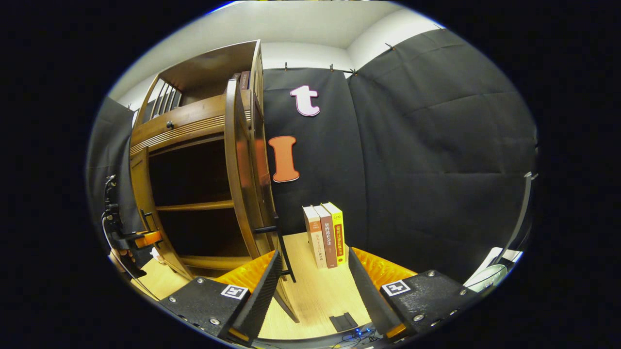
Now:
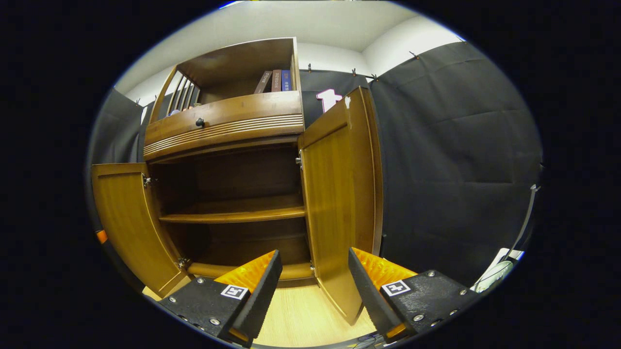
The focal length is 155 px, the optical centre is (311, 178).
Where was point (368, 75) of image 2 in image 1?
[347, 70]
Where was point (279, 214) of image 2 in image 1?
[234, 202]
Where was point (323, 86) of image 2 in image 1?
[298, 83]
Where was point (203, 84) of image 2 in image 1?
[184, 88]
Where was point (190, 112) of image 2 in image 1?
[167, 115]
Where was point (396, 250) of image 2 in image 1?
[379, 247]
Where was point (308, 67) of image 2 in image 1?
[285, 65]
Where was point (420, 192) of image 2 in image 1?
[400, 184]
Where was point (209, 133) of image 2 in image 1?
[178, 133]
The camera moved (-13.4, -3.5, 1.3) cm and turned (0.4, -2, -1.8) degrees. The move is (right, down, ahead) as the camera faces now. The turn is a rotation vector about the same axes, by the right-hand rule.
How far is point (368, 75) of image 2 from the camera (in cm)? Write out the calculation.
Match in image 1: (347, 70)
Lens distortion: too large to triangulate
Depth ≈ 119.7 cm
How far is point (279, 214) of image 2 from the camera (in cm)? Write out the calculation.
Match in image 1: (234, 202)
Lens distortion: too large to triangulate
Depth ≈ 42.7 cm
